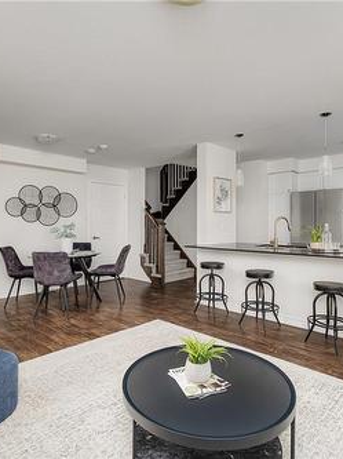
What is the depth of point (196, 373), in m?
1.579
